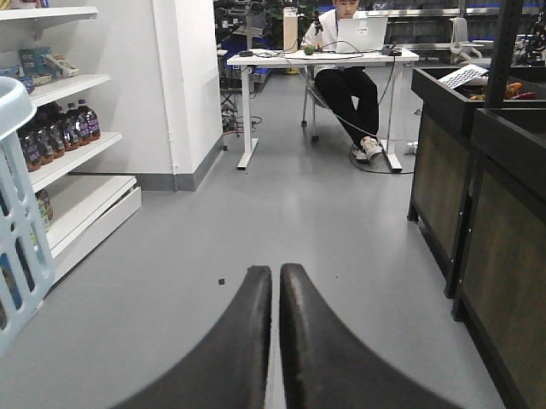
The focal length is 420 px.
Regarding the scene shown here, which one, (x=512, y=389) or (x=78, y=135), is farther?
(x=78, y=135)

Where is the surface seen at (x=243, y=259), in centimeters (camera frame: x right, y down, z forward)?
(-12.0, 30.6, 188.7)

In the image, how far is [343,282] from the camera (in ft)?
5.611

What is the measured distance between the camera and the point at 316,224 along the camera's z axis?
216.9 centimetres

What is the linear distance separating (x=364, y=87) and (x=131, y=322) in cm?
231.8

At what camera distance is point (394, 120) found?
116.96 inches

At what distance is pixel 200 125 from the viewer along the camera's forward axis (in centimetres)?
270.8

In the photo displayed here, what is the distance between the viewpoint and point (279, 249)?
195.3 centimetres

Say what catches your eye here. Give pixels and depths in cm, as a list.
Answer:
- white pillar [183, 85]: 236.8 cm
- seated person [348, 85]: 311.7 cm

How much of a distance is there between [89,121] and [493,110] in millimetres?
1752

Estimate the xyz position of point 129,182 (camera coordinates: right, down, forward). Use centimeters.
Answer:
(-76.9, -4.6, 231.5)

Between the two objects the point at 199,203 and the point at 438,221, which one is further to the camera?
the point at 199,203

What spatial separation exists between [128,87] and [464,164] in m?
1.795

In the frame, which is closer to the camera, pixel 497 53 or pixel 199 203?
pixel 497 53

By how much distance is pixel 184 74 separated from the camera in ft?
7.776

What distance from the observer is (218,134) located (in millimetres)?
3212

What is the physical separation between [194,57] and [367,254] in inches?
61.49

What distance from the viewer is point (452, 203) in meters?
1.581
